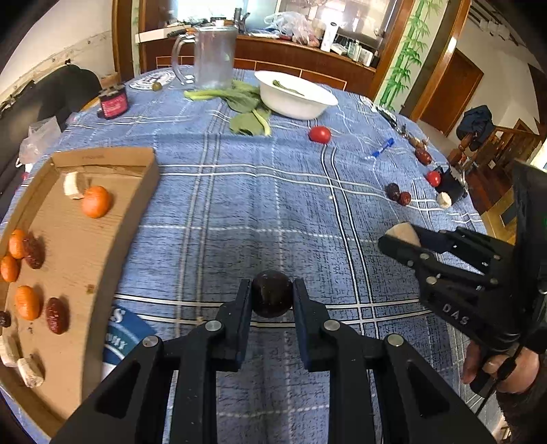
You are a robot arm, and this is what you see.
Out of the fruit seen at (271,297) and pixel (352,64), the one further from the camera is pixel (352,64).
As for pixel (117,331) and pixel (406,154), the farther away is pixel (406,154).
As far as I can tell, the cardboard tray seen at (113,239) is 4.8 inches from the camera.
Subtracting the depth of pixel (288,343) from that of pixel (239,109) gives 6.5 inches.
The distance between the lens and pixel (432,112) is 115.4 inches.
From the lens, pixel (352,291) is about 6.9 inches away.
